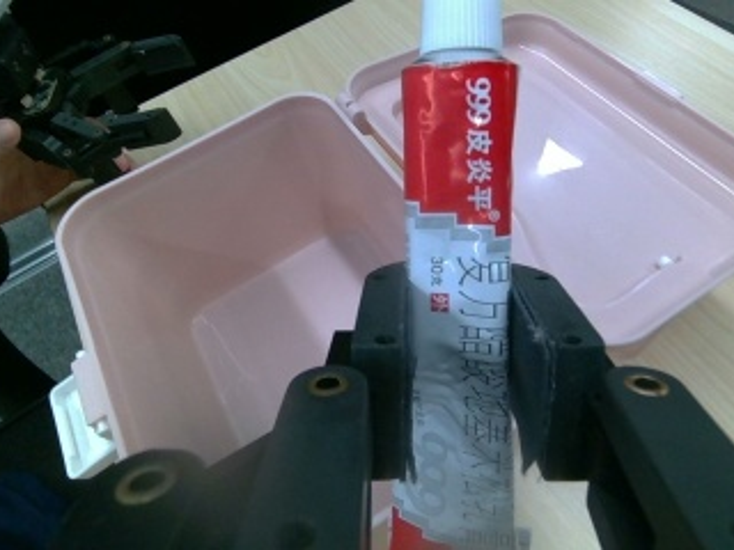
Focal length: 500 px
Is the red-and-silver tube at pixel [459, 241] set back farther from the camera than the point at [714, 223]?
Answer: no
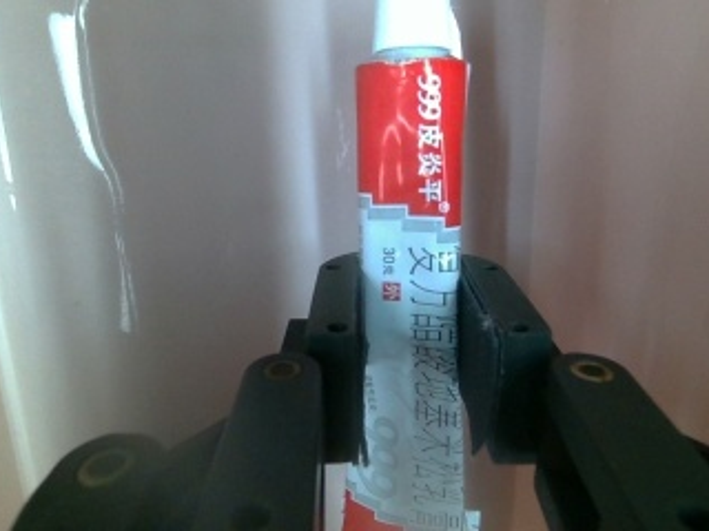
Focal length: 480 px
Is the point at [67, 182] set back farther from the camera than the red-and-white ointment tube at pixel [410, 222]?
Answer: yes
